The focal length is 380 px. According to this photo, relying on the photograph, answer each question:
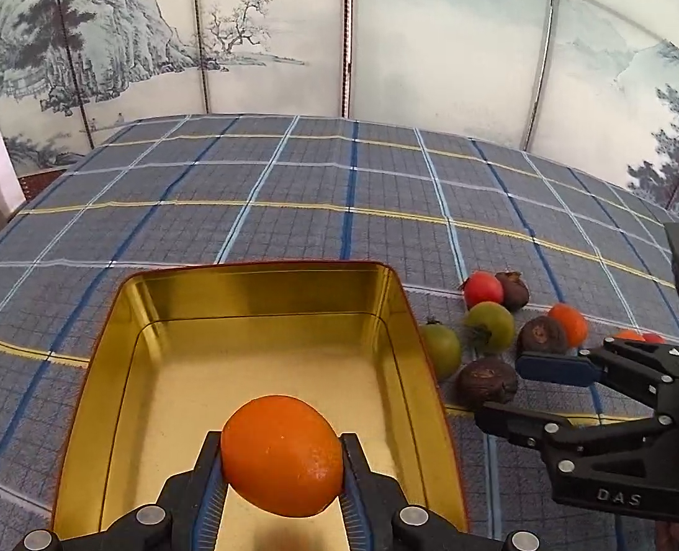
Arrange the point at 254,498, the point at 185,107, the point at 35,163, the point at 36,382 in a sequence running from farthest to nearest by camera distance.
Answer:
the point at 35,163 → the point at 185,107 → the point at 36,382 → the point at 254,498

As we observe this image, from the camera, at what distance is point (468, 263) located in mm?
339

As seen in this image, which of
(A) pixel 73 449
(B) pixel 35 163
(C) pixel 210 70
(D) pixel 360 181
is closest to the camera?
(A) pixel 73 449

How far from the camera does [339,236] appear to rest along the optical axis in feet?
1.139

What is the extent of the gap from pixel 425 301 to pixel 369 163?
254mm

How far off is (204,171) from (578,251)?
460 mm

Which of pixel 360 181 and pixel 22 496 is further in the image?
pixel 360 181

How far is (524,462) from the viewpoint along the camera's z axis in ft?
0.635

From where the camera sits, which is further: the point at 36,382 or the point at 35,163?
the point at 35,163

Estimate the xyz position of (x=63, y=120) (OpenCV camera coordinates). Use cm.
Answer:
(-99.5, -65.4, 108.9)

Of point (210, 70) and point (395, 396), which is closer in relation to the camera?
point (395, 396)

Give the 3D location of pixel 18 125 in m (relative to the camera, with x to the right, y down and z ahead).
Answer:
(-1.243, -0.704, 1.062)

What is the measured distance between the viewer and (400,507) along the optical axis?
7.6 centimetres

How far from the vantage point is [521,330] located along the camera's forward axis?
260 mm

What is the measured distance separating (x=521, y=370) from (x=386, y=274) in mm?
108

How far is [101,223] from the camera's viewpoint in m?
0.351

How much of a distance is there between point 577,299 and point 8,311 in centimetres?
53.1

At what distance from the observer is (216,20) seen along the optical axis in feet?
2.953

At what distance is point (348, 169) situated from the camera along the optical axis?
1.526 feet

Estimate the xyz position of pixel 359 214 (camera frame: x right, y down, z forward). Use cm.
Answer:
(2.0, -6.2, 38.1)

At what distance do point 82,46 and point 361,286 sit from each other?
53.33 inches

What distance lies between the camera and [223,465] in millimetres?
96

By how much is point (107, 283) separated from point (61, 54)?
127.6 centimetres
